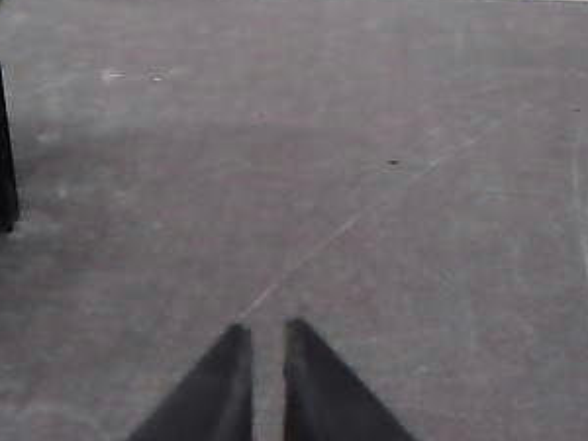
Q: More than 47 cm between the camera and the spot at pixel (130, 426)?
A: No
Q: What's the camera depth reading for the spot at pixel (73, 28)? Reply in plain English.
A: Close to 60.8 cm.
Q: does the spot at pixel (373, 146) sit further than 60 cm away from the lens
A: No
